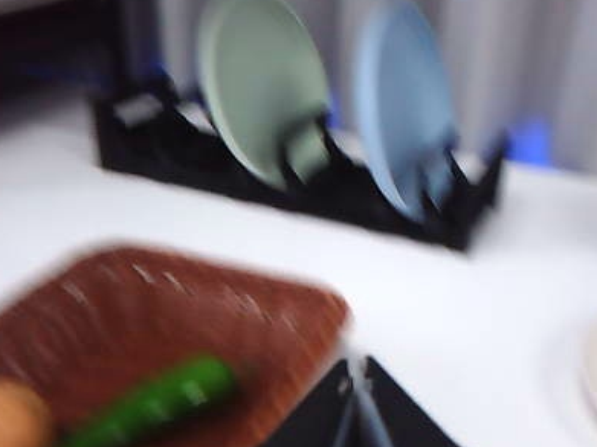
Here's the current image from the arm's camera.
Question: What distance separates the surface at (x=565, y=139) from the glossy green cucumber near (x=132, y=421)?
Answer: 0.592 metres

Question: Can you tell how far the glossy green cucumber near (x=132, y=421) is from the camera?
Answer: 0.374 metres

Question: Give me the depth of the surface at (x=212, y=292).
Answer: 0.463 metres

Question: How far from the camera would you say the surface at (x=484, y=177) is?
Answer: 0.614 metres

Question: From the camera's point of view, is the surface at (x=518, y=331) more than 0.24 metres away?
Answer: yep

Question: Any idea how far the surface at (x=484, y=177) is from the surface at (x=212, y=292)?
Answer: 0.285 metres

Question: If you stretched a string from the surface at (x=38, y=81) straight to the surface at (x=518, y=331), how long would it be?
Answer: 0.796 metres

